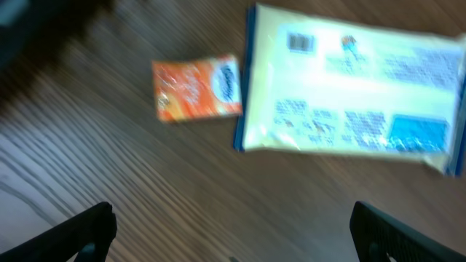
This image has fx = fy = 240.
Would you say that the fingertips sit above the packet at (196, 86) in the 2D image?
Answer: No.
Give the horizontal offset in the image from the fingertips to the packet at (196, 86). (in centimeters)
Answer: Left: 3.2 cm.
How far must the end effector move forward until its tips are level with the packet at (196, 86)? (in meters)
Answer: 0.142 m.
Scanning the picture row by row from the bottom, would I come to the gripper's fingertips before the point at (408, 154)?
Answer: Yes.
